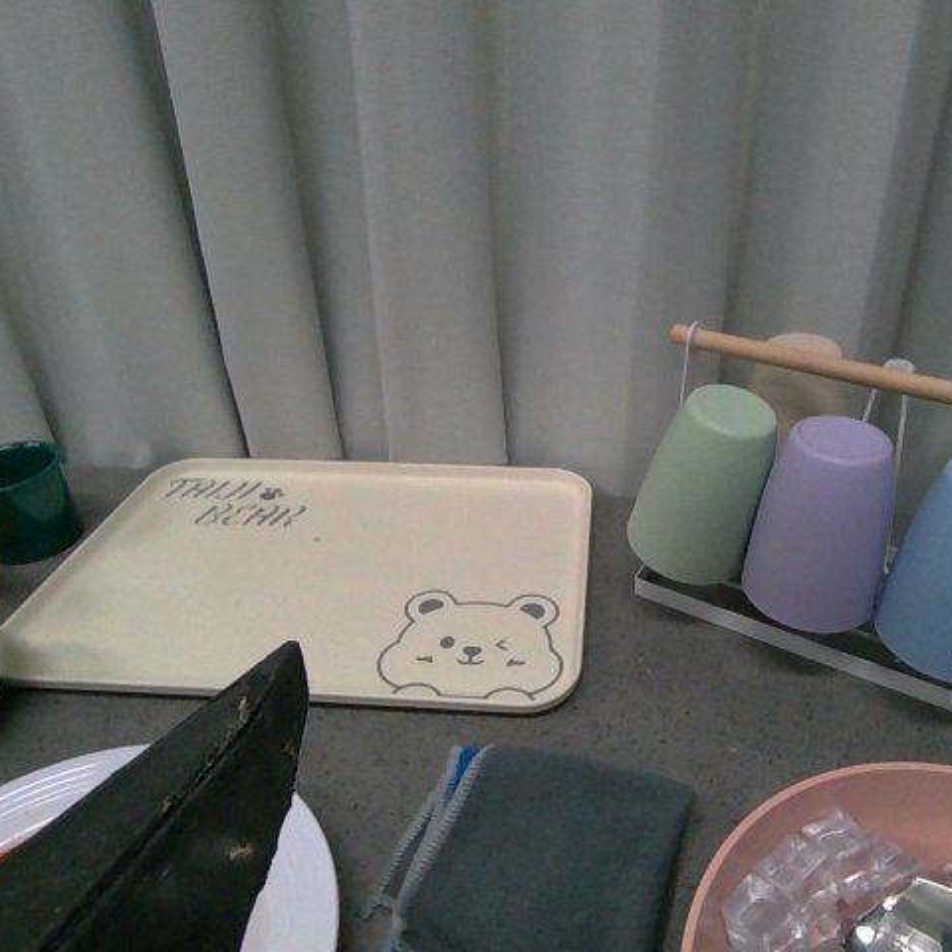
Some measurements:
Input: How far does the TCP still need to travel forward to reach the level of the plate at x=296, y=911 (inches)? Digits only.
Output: 5.1
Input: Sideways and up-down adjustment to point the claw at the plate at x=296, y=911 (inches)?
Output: left by 4.8, then down by 10.5
